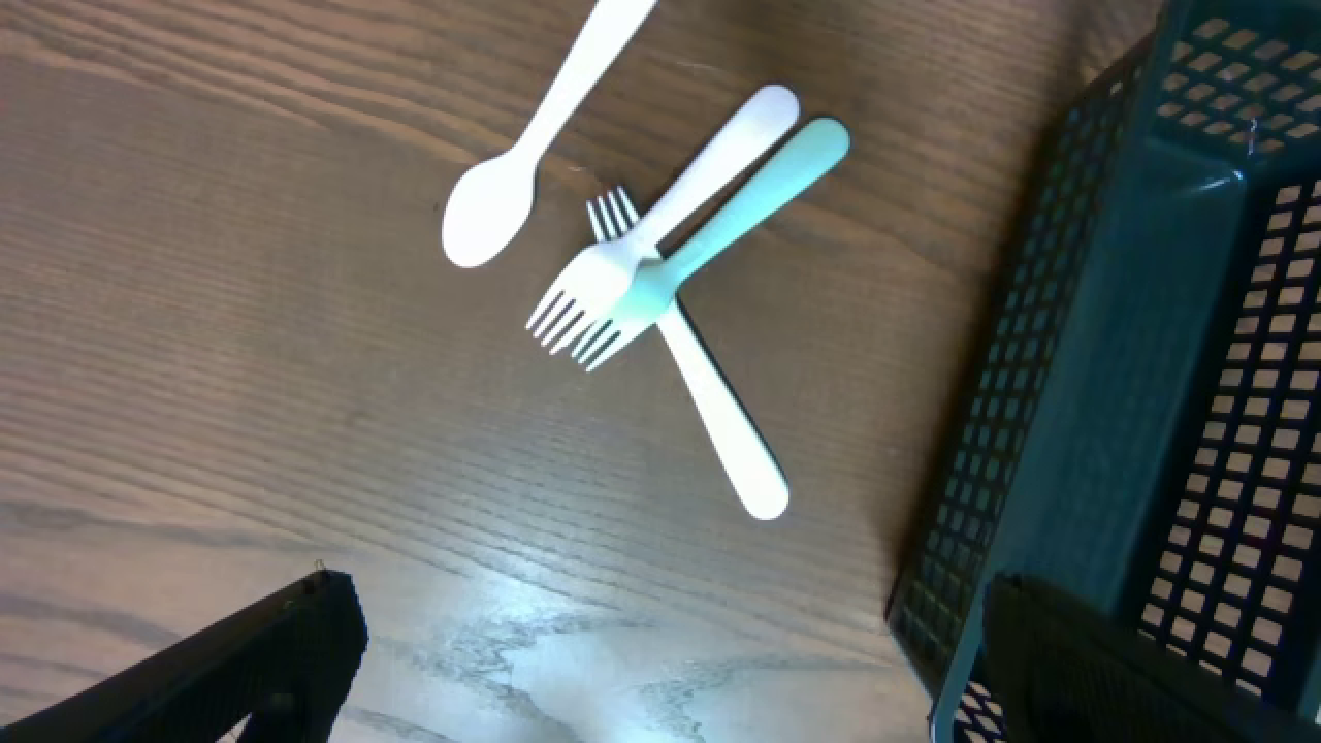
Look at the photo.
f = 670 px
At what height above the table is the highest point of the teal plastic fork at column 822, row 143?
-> 0.016 metres.
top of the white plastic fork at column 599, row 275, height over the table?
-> 0.019 metres.
